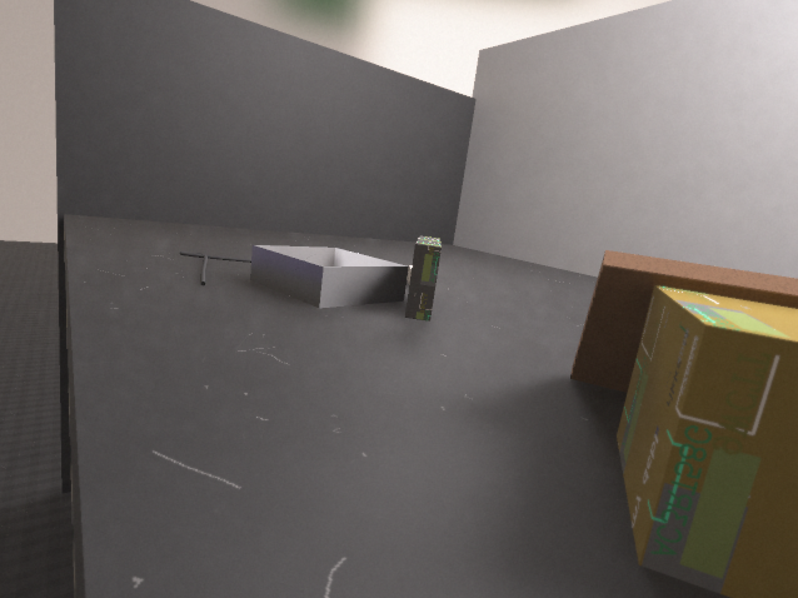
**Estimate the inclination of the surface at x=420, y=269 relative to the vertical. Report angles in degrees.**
approx. 0°

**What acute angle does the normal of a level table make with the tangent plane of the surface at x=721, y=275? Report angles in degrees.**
approx. 45°

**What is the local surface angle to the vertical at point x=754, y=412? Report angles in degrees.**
approx. 0°

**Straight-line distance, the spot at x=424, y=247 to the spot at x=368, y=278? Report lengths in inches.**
approx. 3.0 inches

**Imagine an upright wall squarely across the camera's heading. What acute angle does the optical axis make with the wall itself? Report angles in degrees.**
approx. 79°

